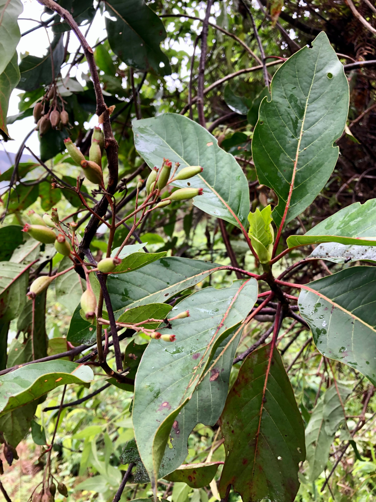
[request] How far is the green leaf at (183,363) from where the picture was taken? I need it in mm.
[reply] 181 millimetres.
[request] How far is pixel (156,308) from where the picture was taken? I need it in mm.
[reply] 201 millimetres.
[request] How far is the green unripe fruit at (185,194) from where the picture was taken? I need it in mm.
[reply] 194 millimetres.
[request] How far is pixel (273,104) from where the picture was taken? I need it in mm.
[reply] 241 millimetres.
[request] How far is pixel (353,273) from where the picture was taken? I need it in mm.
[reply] 223 millimetres.
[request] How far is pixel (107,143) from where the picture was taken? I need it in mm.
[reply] 177 millimetres.
